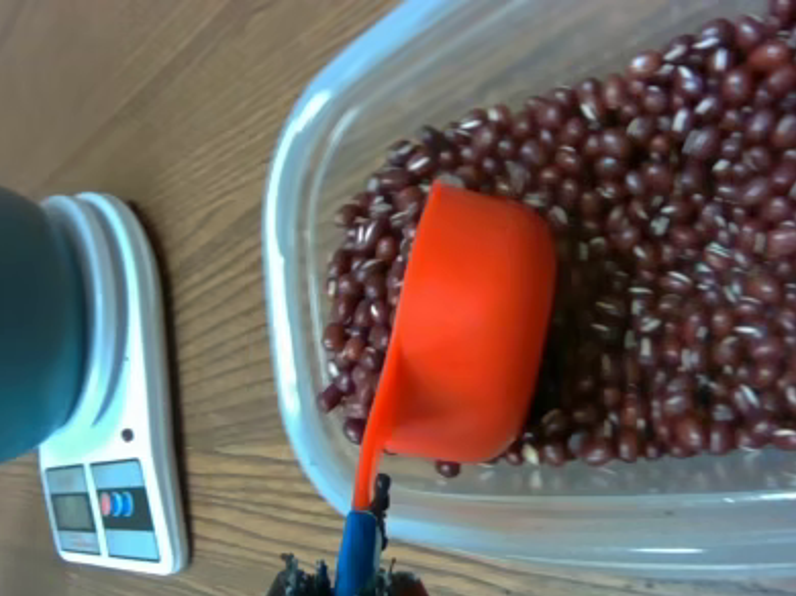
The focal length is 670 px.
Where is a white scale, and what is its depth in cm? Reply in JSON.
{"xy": [111, 480], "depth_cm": 36.8}
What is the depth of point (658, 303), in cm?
15.5
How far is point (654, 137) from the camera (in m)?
0.151
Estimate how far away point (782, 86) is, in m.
0.132
